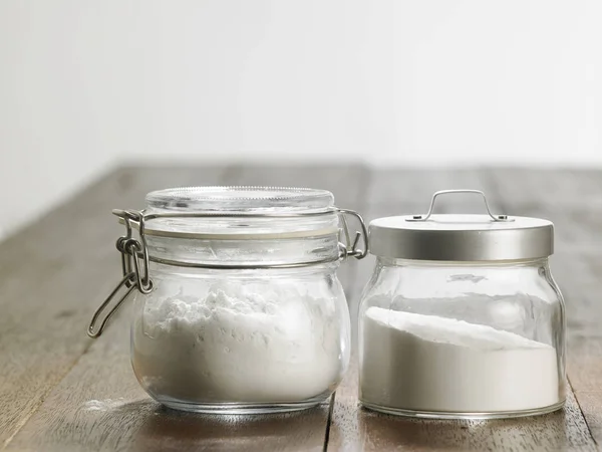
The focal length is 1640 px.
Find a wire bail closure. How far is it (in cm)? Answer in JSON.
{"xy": [141, 256], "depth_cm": 81.6}
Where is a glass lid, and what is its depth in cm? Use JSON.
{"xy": [241, 213], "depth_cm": 78.2}
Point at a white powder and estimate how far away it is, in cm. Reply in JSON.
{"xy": [241, 344], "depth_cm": 77.1}
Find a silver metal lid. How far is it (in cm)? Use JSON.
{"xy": [462, 236], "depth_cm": 76.8}
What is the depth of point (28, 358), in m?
0.960
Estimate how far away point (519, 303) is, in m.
0.785
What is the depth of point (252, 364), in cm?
77.2
